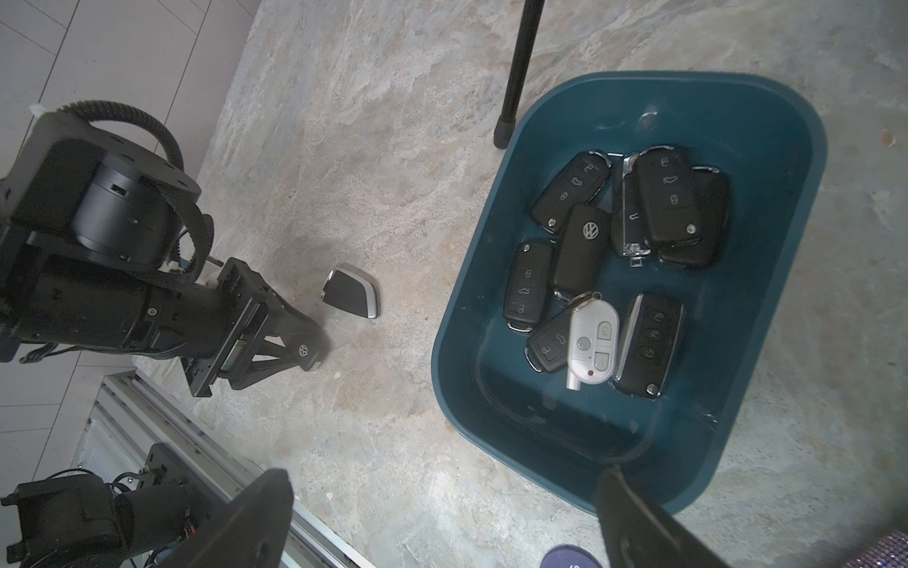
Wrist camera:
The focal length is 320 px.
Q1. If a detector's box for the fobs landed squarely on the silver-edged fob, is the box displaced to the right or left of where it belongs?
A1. left

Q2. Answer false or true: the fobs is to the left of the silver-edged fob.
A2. false

